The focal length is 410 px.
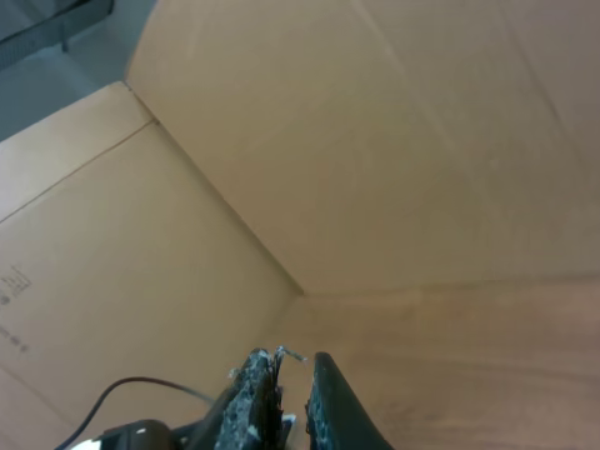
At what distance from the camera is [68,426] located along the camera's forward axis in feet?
2.896

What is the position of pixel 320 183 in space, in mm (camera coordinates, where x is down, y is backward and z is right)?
(-84, -814, 41)

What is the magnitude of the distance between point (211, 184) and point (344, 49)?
2.099ft

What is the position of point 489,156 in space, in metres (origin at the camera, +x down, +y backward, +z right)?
(-0.094, -0.554, 0.260)

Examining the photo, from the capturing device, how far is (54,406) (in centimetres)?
87.6

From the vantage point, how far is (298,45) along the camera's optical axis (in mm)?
626

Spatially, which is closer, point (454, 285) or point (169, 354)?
point (454, 285)

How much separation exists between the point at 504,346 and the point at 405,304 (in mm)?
259

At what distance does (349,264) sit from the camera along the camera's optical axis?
947mm

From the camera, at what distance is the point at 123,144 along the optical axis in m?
1.070

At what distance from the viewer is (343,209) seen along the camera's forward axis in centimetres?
82.3

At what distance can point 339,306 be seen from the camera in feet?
3.346

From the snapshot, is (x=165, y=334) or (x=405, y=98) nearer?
(x=405, y=98)

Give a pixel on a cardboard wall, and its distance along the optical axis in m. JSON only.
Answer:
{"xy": [429, 149], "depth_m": 0.606}

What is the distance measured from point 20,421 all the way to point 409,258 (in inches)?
34.25

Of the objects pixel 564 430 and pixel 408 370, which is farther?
pixel 408 370

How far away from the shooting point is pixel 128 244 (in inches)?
40.35

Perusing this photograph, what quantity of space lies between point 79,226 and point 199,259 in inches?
12.07
